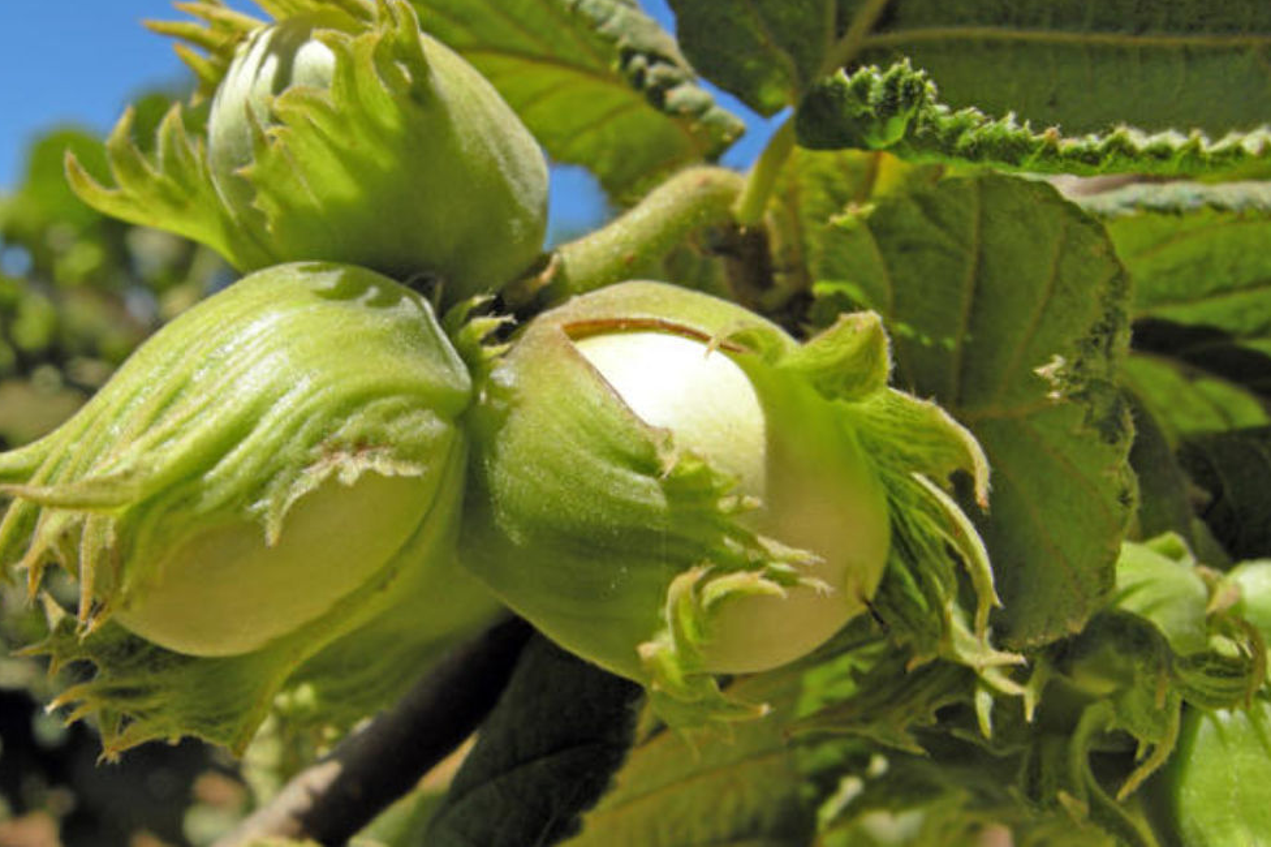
The small unripe nut at pixel (375, 153) is approximately 0.6 in in width.
